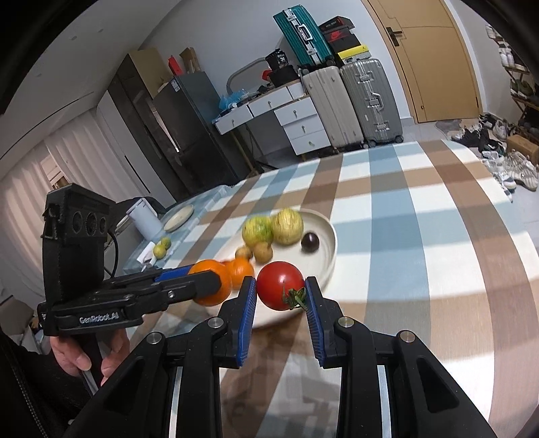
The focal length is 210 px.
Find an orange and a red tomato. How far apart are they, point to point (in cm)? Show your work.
Orange: pixel (206, 265), depth ~ 17.0 cm
Red tomato: pixel (276, 274), depth ~ 12.0 cm
Offset across the image ~ 6.1 cm
Depth offset = 17.0 - 12.0 = 5.0 cm
Total distance = sqrt(offset across the image**2 + depth offset**2) = sqrt(6.1**2 + 5.0**2) = 7.9 cm
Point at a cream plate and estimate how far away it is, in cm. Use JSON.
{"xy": [178, 219], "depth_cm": 96.7}
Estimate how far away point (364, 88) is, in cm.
118.7
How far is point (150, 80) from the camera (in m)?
1.627
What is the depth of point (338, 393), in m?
0.128
